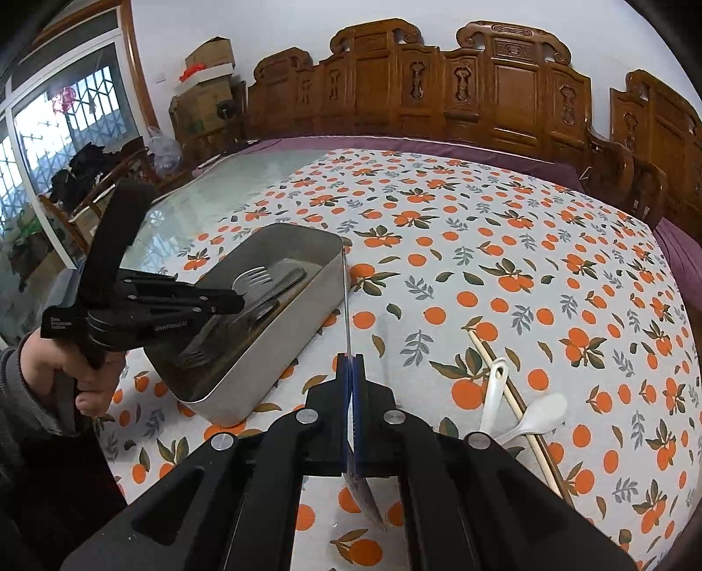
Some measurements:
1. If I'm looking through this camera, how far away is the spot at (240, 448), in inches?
2.6 in from the camera.
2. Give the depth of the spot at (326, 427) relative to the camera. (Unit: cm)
The depth is 7.9 cm.
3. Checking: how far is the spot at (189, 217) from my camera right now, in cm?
Maybe 54.4 cm.
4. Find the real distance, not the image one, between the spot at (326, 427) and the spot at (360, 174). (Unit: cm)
The distance is about 52.9 cm.
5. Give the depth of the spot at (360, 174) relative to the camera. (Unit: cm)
It's roughly 51.8 cm from the lens.
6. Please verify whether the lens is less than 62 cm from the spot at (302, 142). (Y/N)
N.
